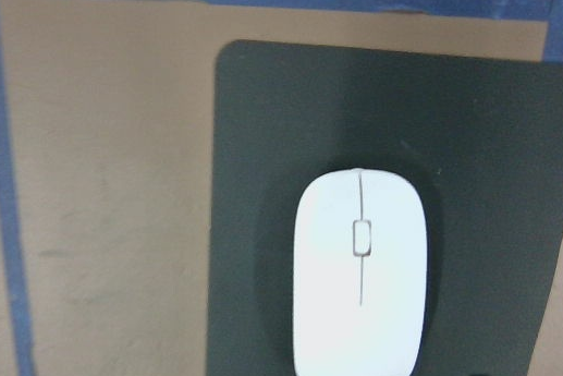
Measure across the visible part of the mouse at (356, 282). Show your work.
Actual span ≈ 5.9 cm
Opposite edges: (293, 282), (426, 282)
Span in pixels = 426 - 293 = 133 px
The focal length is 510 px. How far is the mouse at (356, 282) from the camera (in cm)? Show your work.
Depth = focal length * actual span / span in pixels = 510 * 5.9 / 133 = 22.6 cm
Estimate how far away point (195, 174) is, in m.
0.234
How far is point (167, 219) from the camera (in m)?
0.240
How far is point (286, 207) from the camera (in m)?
0.239
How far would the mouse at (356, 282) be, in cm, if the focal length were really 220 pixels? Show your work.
Depth = focal length * actual span / span in pixels = 220 * 5.9 / 133 = 9.8 cm
